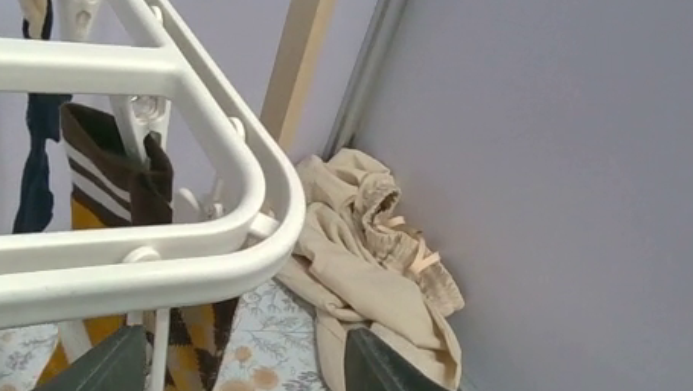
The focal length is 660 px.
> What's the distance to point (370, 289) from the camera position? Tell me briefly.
78.4cm, roughly.
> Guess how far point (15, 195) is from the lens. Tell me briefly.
Somewhere near 65.8cm.
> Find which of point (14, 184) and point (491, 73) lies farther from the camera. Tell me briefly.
Point (491, 73) is farther.
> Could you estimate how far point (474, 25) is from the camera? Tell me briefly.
77.0cm from the camera.
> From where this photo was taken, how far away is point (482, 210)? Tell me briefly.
80.3cm or so.
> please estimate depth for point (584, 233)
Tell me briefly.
Roughly 71.4cm from the viewpoint.
